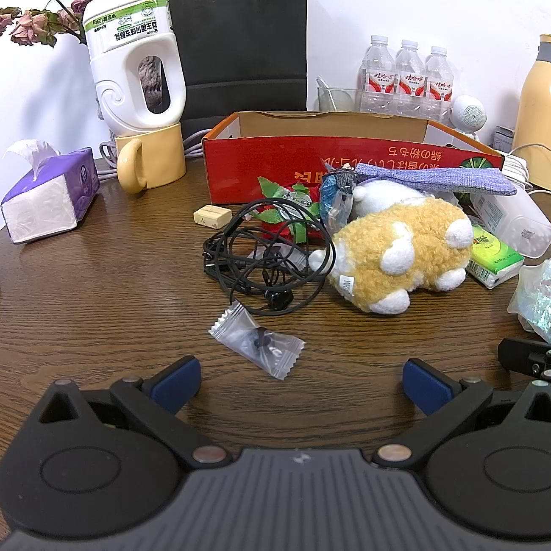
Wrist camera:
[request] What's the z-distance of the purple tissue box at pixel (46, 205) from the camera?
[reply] 254 mm
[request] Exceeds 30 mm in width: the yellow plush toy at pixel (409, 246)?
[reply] Yes
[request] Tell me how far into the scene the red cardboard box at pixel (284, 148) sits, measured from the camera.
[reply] 277 mm
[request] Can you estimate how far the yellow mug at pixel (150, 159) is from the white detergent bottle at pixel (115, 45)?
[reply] 164 mm
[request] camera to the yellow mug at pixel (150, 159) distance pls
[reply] 344 mm
